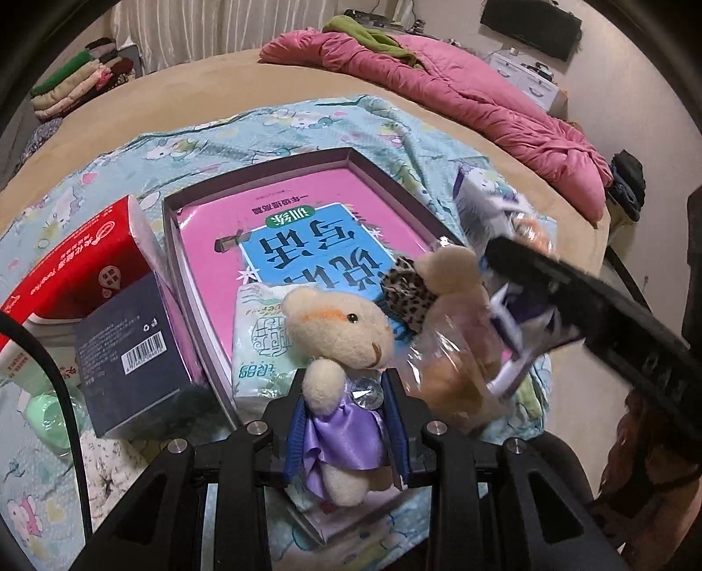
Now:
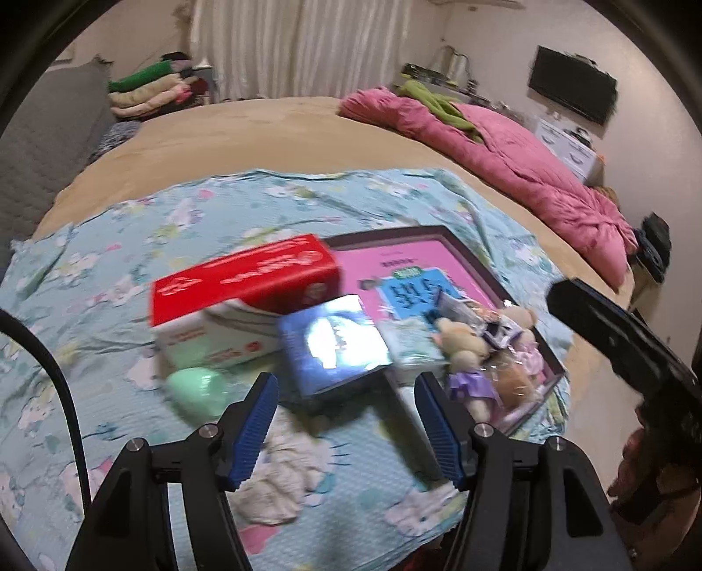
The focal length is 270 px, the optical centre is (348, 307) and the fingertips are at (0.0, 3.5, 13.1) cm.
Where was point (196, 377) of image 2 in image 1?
[40, 406]
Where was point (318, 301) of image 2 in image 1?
[116, 291]
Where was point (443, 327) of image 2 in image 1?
[292, 310]
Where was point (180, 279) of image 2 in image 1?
[10, 299]
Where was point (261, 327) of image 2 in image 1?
[70, 338]
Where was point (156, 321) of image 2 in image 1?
out of view
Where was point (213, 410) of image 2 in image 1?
[61, 444]
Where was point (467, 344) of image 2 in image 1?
[330, 344]
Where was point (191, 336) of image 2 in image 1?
[21, 363]
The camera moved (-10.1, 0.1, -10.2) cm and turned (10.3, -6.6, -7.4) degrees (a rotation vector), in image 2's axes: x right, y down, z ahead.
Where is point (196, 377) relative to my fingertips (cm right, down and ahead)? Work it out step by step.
Match in image 1: (40, 406)
Lens distortion: too large to triangulate
Depth by eye ≈ 19.6 cm
Right of the camera ≈ -12.8 cm
Down from the camera ≈ 5.9 cm
Offset = (right, down, depth) − fingertips = (-12.8, 5.9, 19.6) − (0.0, 3.5, 13.1) = (-12.8, 2.4, 6.5) cm
Between the fingers? no
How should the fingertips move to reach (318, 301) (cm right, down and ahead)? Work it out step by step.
Match in image 1: (116, 291)
Lens distortion: too large to triangulate
Depth by eye ≈ 24.4 cm
Right of the camera = (x − centre x) × depth ÷ focal length = (318 − 348) × 24.4 ÷ 270 = -2.7 cm
Down from the camera = (y − centre y) × depth ÷ focal length = (301 − 307) × 24.4 ÷ 270 = -0.5 cm
Offset = (right, down, depth) − fingertips = (-2.7, -0.5, 24.4) − (0.0, 3.5, 13.1) = (-2.7, -4.0, 11.3) cm
Between the fingers? no
